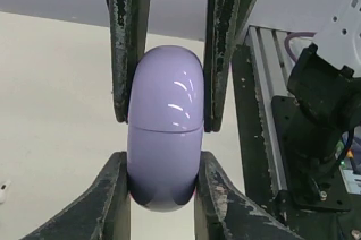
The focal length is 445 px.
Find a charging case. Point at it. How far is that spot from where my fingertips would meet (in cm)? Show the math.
Where the fingertips would meet: at (163, 160), depth ≈ 14.9 cm
Charging case: at (166, 121), depth ≈ 11.4 cm
Forward = object depth − fingertip depth = 11.4 − 14.9 = -3.5 cm
Right of the fingertips ≈ 0.1 cm
Down from the fingertips ≈ -1.4 cm
Straight-line distance = √(forward² + right² + down²) = √((-3.5)² + 0.1² + (-1.4)²) = 3.8 cm
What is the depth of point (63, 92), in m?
0.601
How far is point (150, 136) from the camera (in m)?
0.113
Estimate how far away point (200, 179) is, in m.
0.118
